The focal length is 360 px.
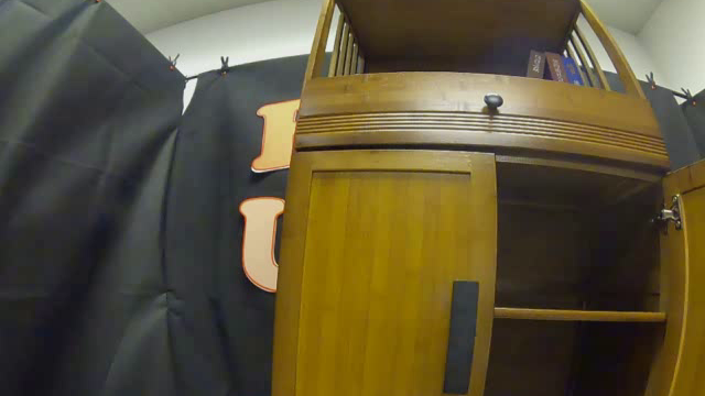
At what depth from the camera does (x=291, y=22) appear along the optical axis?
1.401 m

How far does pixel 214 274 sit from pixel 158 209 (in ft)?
1.055

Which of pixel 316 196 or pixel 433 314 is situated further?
pixel 316 196

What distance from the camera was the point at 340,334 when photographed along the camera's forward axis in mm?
424

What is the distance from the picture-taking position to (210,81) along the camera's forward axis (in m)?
1.330

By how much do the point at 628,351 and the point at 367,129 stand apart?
23.76 inches

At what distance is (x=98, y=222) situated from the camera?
81.9 cm

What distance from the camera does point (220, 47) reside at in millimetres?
1445

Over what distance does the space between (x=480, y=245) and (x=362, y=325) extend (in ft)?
0.627

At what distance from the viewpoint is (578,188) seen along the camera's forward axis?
51.7 cm

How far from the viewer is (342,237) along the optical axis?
46.5cm

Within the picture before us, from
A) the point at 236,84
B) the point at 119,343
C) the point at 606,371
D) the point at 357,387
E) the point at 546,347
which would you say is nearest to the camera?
the point at 357,387

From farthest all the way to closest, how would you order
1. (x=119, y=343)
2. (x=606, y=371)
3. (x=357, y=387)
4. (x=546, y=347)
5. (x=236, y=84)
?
(x=236, y=84), (x=119, y=343), (x=546, y=347), (x=606, y=371), (x=357, y=387)

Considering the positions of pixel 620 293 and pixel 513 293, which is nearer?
pixel 620 293

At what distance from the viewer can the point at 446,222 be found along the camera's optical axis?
0.440m

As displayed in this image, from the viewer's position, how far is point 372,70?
1003 mm

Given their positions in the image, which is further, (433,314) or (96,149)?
(96,149)

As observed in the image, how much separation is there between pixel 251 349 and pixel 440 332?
0.837 m

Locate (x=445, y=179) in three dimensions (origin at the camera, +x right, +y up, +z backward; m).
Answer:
(0.122, 0.031, -0.458)

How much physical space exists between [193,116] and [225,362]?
1.059m

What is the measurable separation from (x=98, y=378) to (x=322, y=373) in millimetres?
798

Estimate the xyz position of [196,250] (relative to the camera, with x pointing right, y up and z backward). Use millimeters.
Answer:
(-527, -179, -1098)

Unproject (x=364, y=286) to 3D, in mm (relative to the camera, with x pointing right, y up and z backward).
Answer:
(15, -128, -437)
